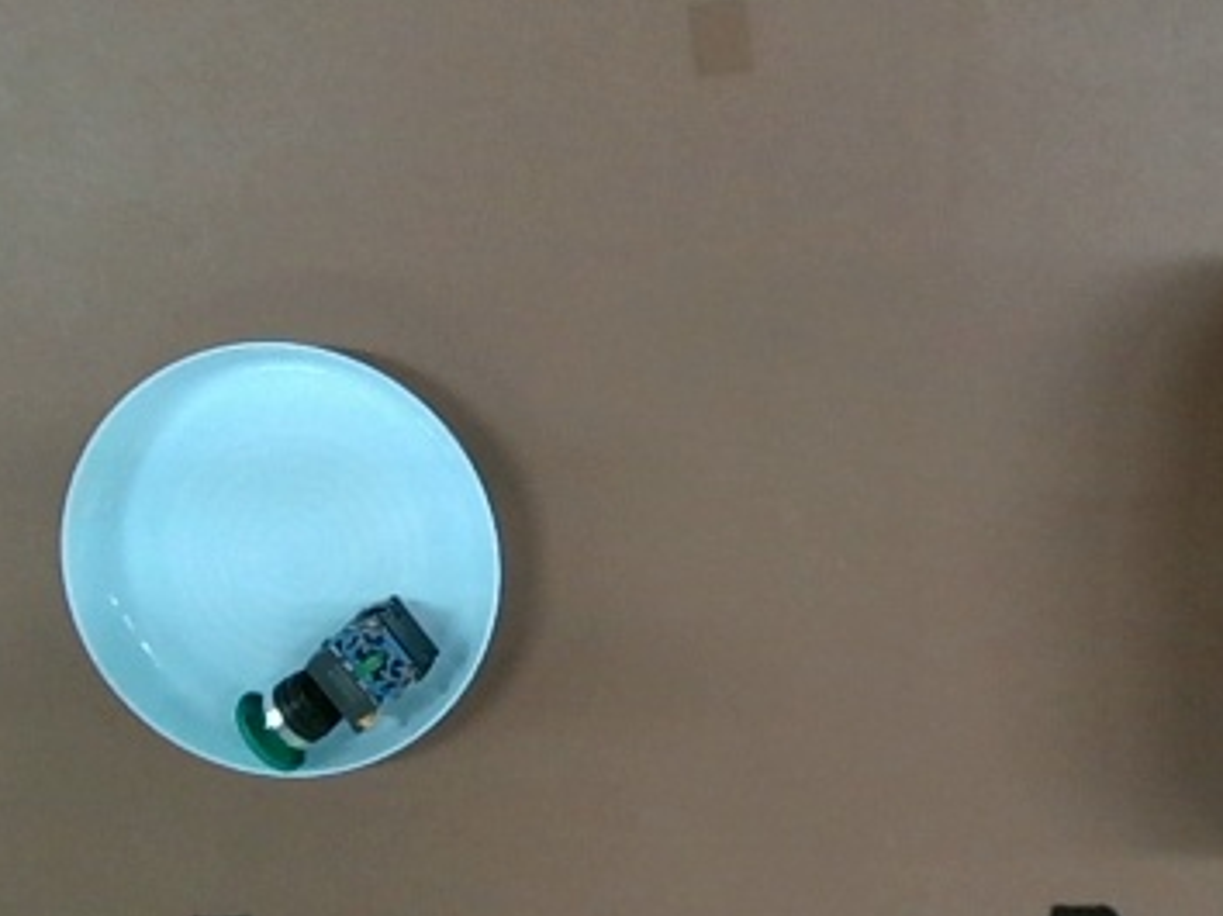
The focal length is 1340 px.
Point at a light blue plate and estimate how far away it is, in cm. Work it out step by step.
Location: (264, 489)
Edge pixels: (132, 709), (427, 413)
Size in the image = √((427 − 132)² + (709 − 413)²) = 418 px
True size ≈ 18.1 cm
Depth = focal length × true size / size in the image = 1340 × 18.1 / 418 = 58.0 cm
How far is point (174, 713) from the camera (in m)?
0.570
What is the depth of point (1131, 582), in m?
0.556
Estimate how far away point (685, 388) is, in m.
0.553
